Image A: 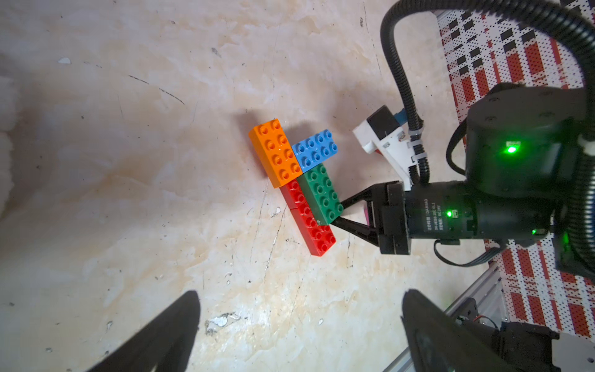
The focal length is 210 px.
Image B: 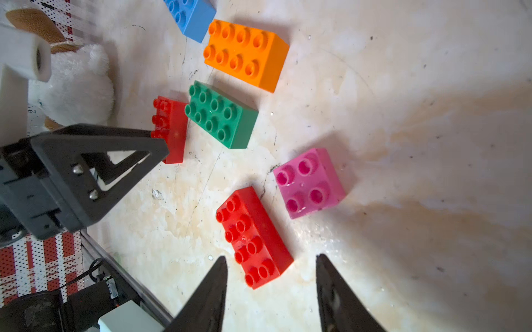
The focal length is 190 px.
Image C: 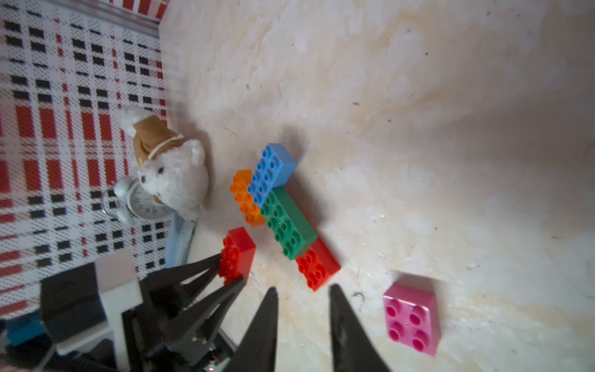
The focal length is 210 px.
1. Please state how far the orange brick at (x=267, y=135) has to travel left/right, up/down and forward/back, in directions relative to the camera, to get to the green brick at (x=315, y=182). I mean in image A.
right by 5.1 centimetres, down by 4.6 centimetres, forward by 2.5 centimetres
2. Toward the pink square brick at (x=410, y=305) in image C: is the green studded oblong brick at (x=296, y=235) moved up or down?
down
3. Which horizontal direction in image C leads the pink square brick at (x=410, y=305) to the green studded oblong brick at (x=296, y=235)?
left
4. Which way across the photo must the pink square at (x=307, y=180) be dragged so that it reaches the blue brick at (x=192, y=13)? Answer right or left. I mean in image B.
left
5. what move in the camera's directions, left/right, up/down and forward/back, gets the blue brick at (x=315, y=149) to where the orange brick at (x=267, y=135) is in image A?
left by 5.1 centimetres, up by 0.9 centimetres, back by 3.2 centimetres
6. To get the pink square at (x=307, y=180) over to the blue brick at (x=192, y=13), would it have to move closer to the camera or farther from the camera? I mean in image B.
farther
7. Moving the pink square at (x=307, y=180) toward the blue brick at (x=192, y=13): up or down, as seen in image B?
up
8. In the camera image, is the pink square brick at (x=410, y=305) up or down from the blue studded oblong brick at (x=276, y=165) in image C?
down
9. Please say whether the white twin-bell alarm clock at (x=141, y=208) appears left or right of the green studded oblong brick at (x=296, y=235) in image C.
left
